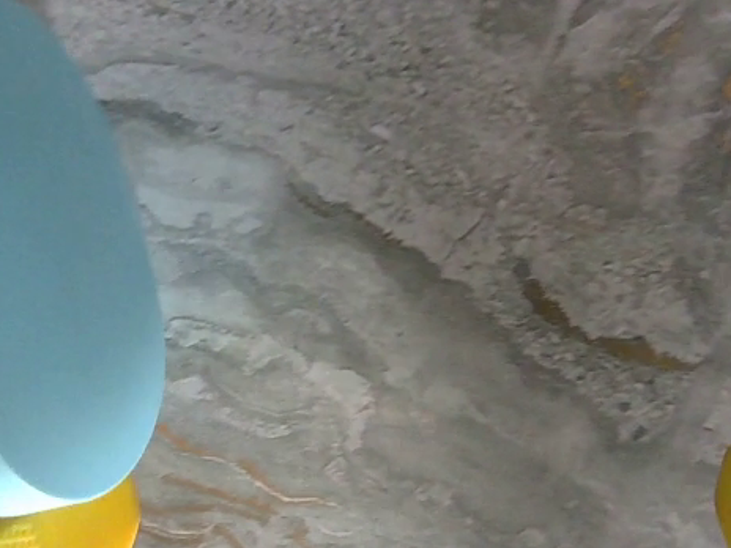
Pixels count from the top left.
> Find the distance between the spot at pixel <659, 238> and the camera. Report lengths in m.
That's 0.103 meters.
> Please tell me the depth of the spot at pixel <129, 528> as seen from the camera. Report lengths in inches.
Looks like 3.9 inches.
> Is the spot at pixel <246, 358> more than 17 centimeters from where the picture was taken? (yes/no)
no
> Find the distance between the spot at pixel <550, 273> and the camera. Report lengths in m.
0.106 meters from the camera.
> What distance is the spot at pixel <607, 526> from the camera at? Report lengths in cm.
Looks like 12.3 centimeters.
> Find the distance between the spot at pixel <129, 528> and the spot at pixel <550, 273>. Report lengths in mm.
About 79 millimeters apart.
